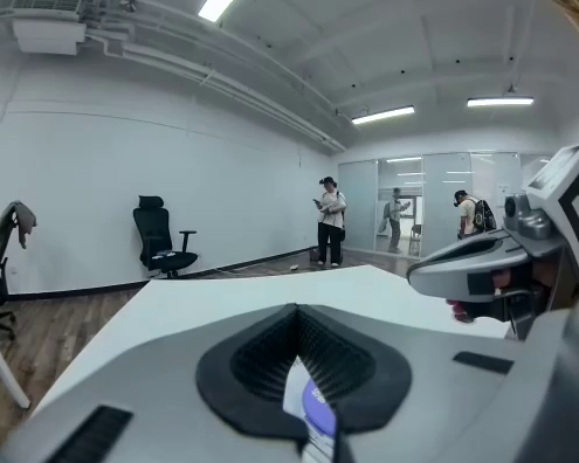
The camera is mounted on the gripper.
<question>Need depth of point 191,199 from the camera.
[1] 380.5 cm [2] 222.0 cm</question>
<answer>2</answer>
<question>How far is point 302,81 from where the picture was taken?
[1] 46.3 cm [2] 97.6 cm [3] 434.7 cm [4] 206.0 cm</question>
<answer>4</answer>
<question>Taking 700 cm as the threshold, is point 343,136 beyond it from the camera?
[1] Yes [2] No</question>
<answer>2</answer>
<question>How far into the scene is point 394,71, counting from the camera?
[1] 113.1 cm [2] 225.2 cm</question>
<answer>2</answer>
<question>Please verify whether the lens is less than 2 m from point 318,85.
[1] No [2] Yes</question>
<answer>1</answer>
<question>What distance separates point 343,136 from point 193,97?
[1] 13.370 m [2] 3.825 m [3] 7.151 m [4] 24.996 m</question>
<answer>2</answer>
